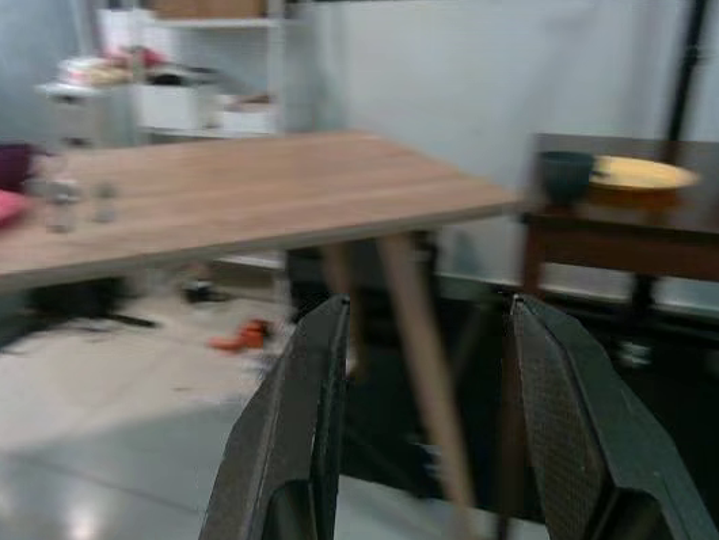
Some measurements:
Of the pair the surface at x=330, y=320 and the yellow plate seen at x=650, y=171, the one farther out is the yellow plate seen at x=650, y=171.
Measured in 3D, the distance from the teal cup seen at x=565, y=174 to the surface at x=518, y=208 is 84 millimeters.
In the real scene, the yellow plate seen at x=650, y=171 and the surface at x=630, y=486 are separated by 940 millimeters, point to point.
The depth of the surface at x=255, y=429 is 74 millimeters.
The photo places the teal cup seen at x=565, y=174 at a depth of 751 millimeters.
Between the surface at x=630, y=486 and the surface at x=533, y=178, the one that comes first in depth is the surface at x=630, y=486.
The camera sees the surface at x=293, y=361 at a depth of 84 millimeters.
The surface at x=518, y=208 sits 743 millimeters from the camera.
